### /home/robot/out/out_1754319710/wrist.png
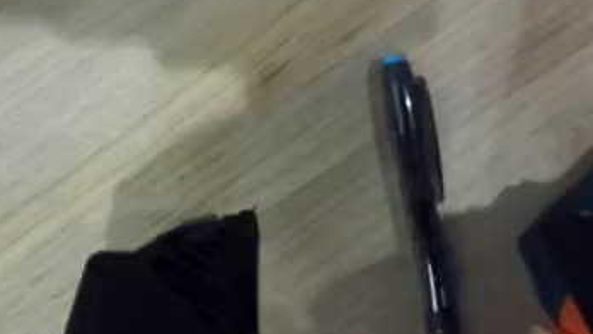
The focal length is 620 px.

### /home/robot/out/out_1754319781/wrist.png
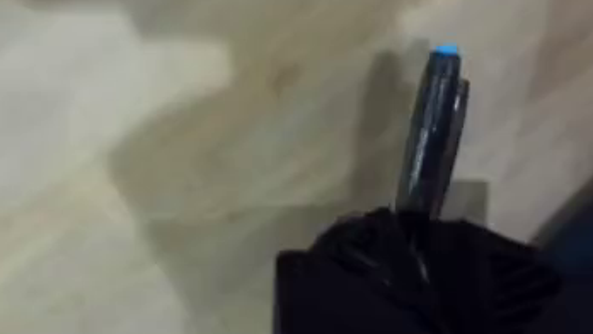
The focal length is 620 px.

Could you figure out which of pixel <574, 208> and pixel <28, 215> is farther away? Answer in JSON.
{"answer": "pixel <574, 208>"}
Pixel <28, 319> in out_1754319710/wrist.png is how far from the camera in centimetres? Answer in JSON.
{"answer_cm": 22.1}
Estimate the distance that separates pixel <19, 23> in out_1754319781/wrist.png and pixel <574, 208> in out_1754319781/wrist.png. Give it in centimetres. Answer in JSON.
{"answer_cm": 20.6}
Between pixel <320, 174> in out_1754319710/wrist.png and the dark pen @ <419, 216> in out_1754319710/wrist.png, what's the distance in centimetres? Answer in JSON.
{"answer_cm": 3.9}
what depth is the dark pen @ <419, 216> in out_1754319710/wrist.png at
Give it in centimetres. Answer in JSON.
{"answer_cm": 23.0}
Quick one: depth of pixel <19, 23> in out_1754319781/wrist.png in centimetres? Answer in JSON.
{"answer_cm": 19.4}
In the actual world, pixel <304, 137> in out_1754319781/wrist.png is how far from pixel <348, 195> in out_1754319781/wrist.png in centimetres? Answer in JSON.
{"answer_cm": 2.7}
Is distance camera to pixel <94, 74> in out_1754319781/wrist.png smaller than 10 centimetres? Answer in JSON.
{"answer": false}
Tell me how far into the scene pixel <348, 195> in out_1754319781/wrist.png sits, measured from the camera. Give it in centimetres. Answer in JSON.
{"answer_cm": 22.2}
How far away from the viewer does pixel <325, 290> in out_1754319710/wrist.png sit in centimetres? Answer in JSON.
{"answer_cm": 23.6}
